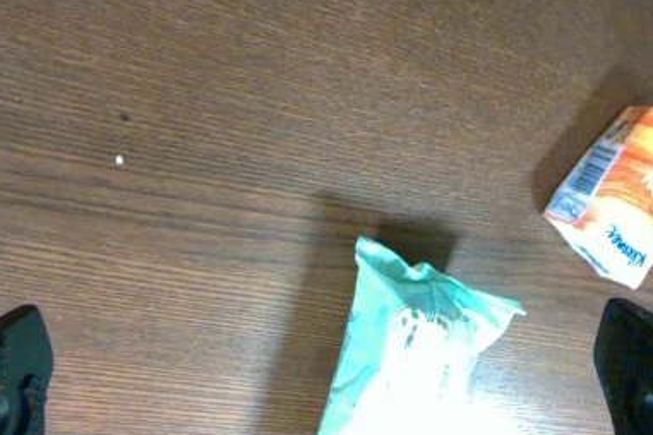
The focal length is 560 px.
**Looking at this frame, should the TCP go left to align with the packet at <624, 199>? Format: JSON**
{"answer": false}

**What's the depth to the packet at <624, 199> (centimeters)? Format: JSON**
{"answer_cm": 26}

